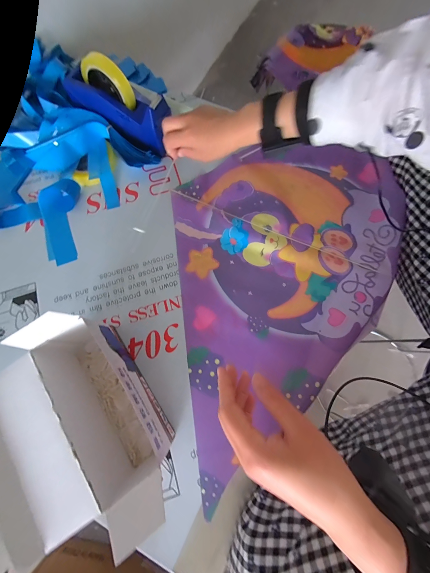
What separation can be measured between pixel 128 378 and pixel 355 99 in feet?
1.440

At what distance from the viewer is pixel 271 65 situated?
2.086ft

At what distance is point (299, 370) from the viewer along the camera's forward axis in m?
0.383

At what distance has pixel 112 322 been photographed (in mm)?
416

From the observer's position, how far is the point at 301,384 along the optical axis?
380 millimetres

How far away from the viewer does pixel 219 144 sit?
365 mm

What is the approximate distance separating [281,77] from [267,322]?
65.6cm

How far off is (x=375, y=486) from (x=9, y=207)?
2.382 ft

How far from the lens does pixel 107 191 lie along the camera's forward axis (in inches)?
19.15

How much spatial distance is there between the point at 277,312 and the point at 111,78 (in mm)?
521

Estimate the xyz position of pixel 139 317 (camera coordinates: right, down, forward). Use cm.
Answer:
(-13.6, 5.5, 41.8)

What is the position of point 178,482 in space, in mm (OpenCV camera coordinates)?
(-55, 298, 351)

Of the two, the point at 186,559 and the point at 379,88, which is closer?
the point at 379,88

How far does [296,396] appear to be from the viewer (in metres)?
0.377

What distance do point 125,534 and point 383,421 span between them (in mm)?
353

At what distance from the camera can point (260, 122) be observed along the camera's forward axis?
32.5 centimetres

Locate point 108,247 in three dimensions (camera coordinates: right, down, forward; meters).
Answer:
(-0.211, -0.078, 0.460)

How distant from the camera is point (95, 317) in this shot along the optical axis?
41.9cm

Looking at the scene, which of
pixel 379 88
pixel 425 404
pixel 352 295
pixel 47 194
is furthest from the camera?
pixel 47 194

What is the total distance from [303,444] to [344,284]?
31.8 centimetres

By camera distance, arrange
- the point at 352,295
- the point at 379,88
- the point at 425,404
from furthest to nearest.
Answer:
1. the point at 352,295
2. the point at 425,404
3. the point at 379,88

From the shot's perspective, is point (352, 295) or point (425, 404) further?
point (352, 295)
